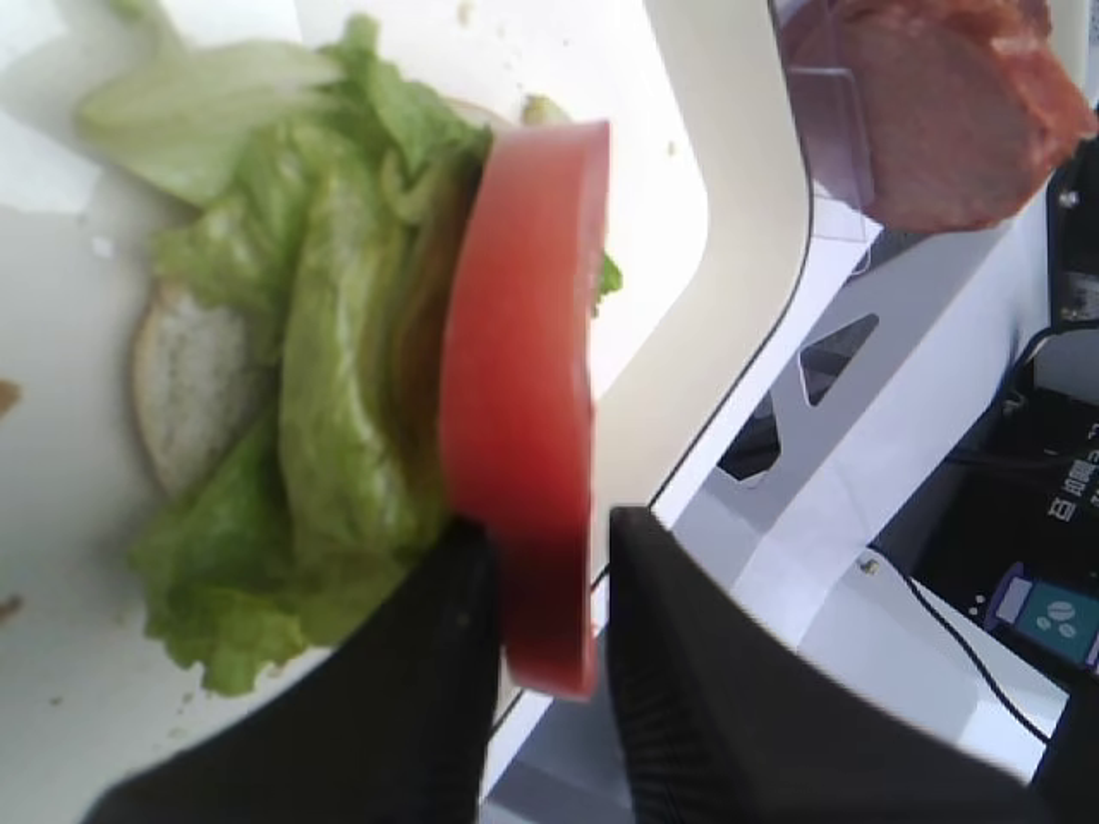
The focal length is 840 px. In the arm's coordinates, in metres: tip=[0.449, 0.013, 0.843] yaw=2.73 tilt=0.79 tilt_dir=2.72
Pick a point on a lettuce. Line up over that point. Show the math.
Lettuce: pixel (327, 345)
Spot straight below the gripper: (344, 446)
Gap right in the image ~ -0.023 m
Gap up in the image ~ 0.036 m
Image right, in the arm's axes = (cos(yaw), sin(yaw)) = (cos(2.73), sin(2.73)) = (-0.916, 0.400)
Image up, in the arm's axes = (-sin(yaw), cos(yaw)) = (-0.400, -0.916)
Move = gap right * image right + gap up * image up = -0.023 * (-0.916, 0.400) + 0.036 * (-0.400, -0.916) = (0.007, -0.042) m
Target = tip + move = (0.449, 0.013) + (0.007, -0.042) = (0.456, -0.029) m
Length of the move = sqrt(0.007**2 + (-0.042)**2) = 0.043 m
Lined up before the move (within 0.02 m)? 0.043 >= 0.02, so no
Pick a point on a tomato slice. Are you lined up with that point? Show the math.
Tomato slice: pixel (524, 345)
Spot straight below the gripper: (344, 446)
Gap right in the image ~ -0.010 m (measured in the arm's xy plane; from this camera angle, the point appears right of the landing spot)
Gap up in the image ~ 0.038 m
Image right, in the arm's axes = (cos(yaw), sin(yaw)) = (cos(2.73), sin(2.73)) = (-0.916, 0.400)
Image up, in the arm's axes = (-sin(yaw), cos(yaw)) = (-0.400, -0.916)
Move = gap right * image right + gap up * image up = -0.010 * (-0.916, 0.400) + 0.038 * (-0.400, -0.916) = (-0.006, -0.039) m
Target = tip + move = (0.449, 0.013) + (-0.006, -0.039) = (0.443, -0.026) m
Length of the move = sqrt((-0.006)**2 + (-0.039)**2) = 0.039 m
Lined up (within 0.02 m)? 0.039 >= 0.02, so no
